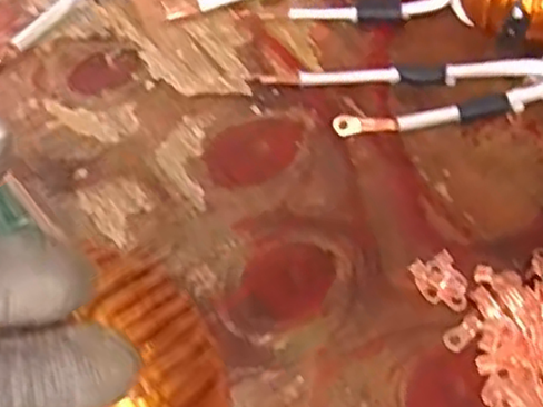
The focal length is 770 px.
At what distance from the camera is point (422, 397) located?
383 mm

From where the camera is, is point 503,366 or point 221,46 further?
point 221,46

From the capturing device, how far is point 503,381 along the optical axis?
38.4 cm

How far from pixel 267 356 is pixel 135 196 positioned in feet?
0.406

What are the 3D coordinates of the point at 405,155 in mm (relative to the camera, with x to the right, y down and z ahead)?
(83, -30, 472)

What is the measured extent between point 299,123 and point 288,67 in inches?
2.18

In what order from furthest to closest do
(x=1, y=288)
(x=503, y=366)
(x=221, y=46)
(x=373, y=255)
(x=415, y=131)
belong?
(x=221, y=46) > (x=415, y=131) > (x=373, y=255) > (x=503, y=366) > (x=1, y=288)

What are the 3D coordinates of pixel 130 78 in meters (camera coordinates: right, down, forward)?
(-0.088, -0.079, 0.502)

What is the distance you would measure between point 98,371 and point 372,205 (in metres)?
0.312

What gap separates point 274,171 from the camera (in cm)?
46.2

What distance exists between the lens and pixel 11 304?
149 millimetres

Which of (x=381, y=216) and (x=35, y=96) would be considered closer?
(x=381, y=216)

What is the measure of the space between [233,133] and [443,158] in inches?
5.17

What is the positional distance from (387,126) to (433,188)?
0.154 feet

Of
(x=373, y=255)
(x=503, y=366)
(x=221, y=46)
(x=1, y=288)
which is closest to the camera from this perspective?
(x=1, y=288)

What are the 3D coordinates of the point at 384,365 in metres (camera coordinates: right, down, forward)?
(0.059, 0.084, 0.393)

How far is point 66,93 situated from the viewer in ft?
1.626

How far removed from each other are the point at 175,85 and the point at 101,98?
45 millimetres

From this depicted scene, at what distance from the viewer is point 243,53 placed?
52.0 centimetres

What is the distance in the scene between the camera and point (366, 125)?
465 millimetres

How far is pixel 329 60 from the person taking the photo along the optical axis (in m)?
0.533

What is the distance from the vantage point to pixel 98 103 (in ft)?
1.613

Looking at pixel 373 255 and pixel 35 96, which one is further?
pixel 35 96
